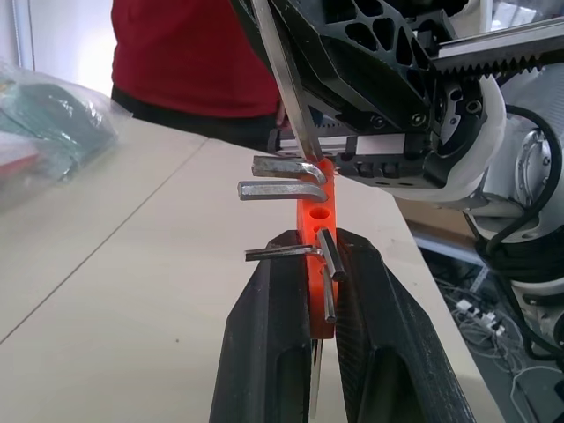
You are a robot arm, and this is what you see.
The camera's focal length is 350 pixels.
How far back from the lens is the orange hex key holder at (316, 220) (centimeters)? 8.5 centimetres.
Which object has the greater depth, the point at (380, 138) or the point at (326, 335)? The point at (380, 138).
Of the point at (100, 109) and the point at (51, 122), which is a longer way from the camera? The point at (100, 109).
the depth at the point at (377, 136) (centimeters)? 11.1 centimetres.
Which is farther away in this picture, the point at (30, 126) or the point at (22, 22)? The point at (22, 22).
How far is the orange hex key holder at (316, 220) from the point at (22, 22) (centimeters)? 111.9 centimetres.
